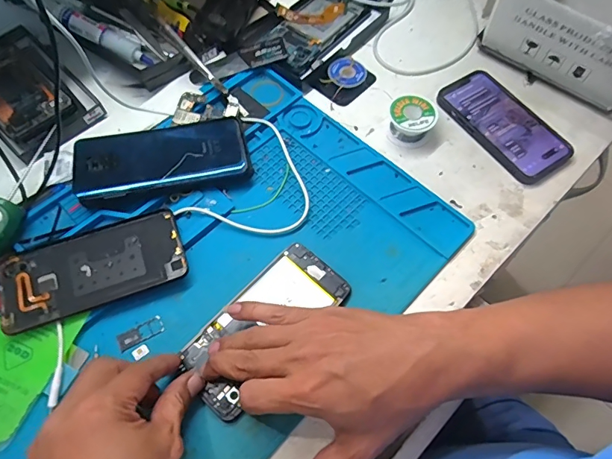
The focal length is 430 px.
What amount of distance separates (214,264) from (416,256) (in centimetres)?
19.4

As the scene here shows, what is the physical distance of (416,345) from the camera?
0.294 m

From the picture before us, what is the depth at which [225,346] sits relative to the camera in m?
0.343

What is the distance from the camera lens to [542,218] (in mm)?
446

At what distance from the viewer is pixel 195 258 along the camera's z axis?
16.13 inches

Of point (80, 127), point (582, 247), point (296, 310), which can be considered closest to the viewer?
point (296, 310)

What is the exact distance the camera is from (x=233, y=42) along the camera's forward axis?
539mm

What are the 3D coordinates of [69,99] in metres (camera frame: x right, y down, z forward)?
(-0.257, -0.142, 0.469)

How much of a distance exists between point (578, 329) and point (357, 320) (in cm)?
16.0

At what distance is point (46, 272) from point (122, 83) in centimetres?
25.1

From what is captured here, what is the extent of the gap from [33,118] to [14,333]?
0.757 feet

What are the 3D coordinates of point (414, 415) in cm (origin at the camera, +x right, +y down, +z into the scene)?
(7.3, 12.6, 29.1)

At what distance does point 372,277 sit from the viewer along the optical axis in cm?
40.4

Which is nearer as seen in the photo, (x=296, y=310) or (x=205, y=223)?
(x=296, y=310)

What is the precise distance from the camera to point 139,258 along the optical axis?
1.297 ft

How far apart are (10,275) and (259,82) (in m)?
0.329

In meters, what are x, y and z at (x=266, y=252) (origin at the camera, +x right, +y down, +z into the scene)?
(-0.039, 0.022, 0.416)

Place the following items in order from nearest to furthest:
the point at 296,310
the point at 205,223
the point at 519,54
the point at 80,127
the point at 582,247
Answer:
the point at 296,310 < the point at 205,223 < the point at 80,127 < the point at 519,54 < the point at 582,247

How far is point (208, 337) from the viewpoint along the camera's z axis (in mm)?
368

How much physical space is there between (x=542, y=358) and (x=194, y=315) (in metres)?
0.281

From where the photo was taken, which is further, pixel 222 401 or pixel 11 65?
pixel 11 65

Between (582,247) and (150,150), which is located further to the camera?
(582,247)

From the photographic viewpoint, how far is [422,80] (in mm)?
520
